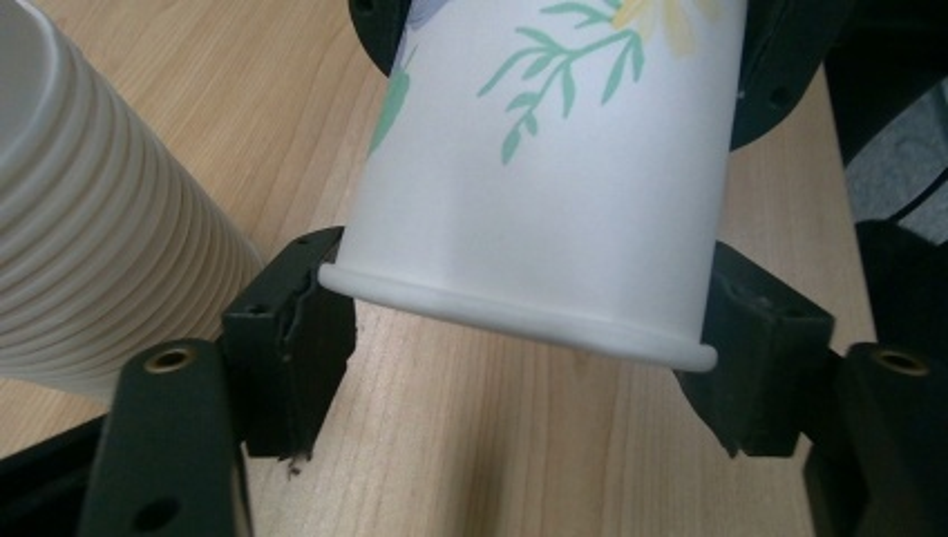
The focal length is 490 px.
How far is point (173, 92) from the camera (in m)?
0.227
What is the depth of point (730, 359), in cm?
6.8
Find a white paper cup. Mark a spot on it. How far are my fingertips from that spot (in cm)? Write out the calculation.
Where the fingertips would meet: at (495, 247), depth ≈ 10.8 cm
White paper cup: at (531, 229), depth ≈ 5.0 cm
Ahead = object depth - fingertip depth = 5.0 - 10.8 = -5.8 cm
Right of the fingertips ≈ 0.1 cm
Down from the fingertips ≈ 0.1 cm
Straight-line distance = √(ahead² + right² + down²) = √((-5.8)² + 0.1² + 0.1²) = 5.8 cm
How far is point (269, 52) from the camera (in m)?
0.238
